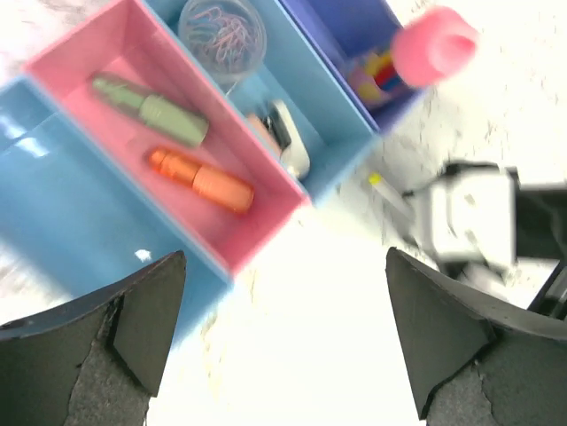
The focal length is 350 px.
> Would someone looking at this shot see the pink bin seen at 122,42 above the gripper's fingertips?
yes
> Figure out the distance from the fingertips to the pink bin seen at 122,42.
202mm
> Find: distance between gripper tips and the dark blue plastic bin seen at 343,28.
244mm
